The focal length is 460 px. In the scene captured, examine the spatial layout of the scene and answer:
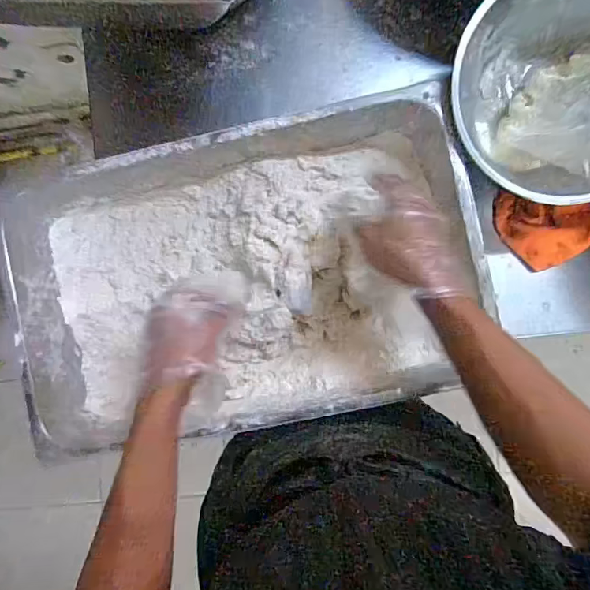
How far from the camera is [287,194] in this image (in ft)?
1.849

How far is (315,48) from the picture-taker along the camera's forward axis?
23.92 inches

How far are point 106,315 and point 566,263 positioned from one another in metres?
0.581

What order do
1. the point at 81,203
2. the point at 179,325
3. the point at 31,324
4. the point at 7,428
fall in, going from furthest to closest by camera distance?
1. the point at 81,203
2. the point at 31,324
3. the point at 7,428
4. the point at 179,325

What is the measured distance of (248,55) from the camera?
60.4cm

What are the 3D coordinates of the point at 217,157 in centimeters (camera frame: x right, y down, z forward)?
(-9.7, -17.0, 57.0)

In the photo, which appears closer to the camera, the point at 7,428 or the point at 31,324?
the point at 7,428

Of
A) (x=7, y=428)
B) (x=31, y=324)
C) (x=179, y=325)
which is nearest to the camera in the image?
(x=179, y=325)

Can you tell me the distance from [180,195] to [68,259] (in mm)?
168

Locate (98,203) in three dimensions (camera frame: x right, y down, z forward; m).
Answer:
(-0.255, -0.117, 0.587)

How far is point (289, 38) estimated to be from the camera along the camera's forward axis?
1.991 feet

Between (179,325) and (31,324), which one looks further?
(31,324)

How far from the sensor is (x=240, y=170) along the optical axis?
567mm

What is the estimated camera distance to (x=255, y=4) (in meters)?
0.603

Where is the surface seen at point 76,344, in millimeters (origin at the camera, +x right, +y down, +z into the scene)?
(-286, 64, 591)

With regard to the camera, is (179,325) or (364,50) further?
(364,50)

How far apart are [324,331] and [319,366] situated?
4.4 centimetres

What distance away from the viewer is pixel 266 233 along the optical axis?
54.4 centimetres

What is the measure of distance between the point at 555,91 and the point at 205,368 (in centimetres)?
48.4

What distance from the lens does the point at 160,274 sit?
594 millimetres

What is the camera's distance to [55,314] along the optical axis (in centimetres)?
57.0

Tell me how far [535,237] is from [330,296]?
26.1 cm

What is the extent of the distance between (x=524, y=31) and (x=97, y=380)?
66.4 cm
